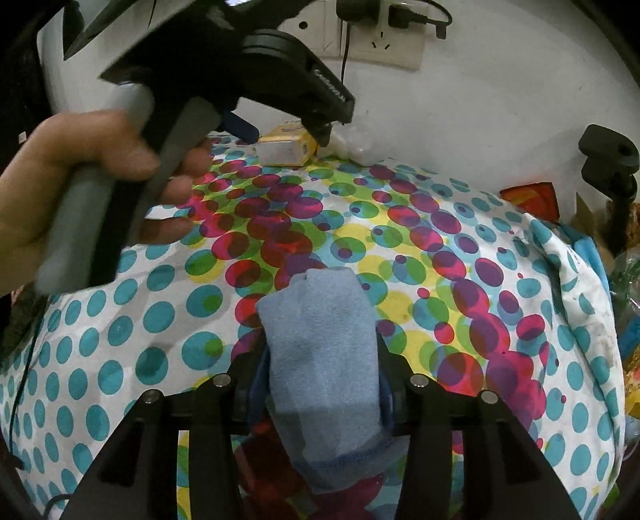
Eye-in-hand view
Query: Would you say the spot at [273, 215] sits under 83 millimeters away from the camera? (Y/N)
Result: N
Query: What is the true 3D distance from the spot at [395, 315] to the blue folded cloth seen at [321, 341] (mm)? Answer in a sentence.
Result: They're about 57 millimeters apart.
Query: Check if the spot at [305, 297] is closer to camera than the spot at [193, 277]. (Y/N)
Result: Y
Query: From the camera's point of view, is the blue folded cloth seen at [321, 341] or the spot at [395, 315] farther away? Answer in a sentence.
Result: My answer is the spot at [395, 315].
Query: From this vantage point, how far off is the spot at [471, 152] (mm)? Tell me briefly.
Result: Maybe 212 millimeters.
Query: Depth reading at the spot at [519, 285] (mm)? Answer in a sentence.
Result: Its depth is about 147 millimeters.
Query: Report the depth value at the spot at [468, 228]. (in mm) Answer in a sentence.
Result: It's about 185 millimeters away.
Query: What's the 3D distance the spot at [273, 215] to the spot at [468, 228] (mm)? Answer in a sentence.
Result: That's roughly 166 millimeters.
